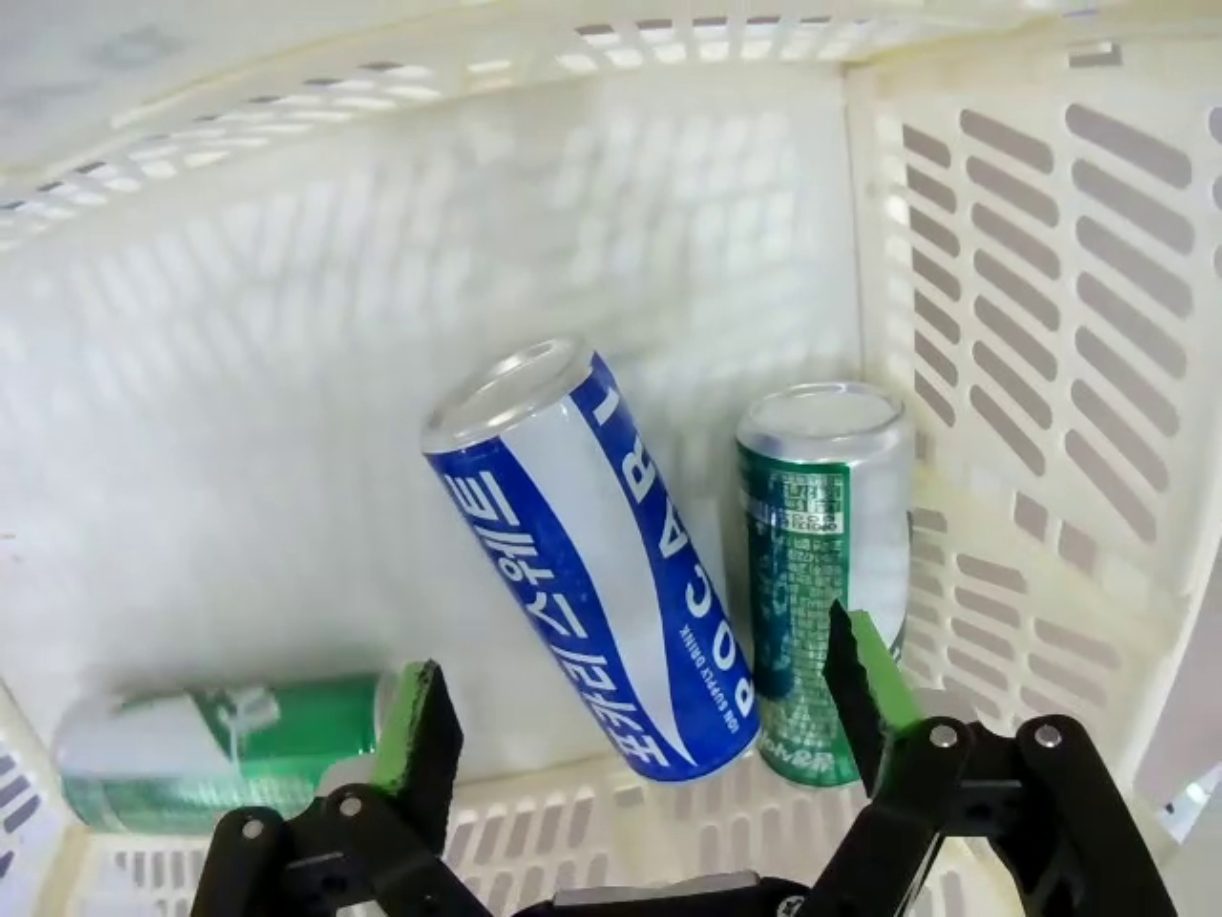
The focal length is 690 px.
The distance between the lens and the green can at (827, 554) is 18.3 centimeters.
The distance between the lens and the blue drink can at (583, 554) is 16.4 centimeters.
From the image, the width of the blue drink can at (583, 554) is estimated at 4.7 centimeters.
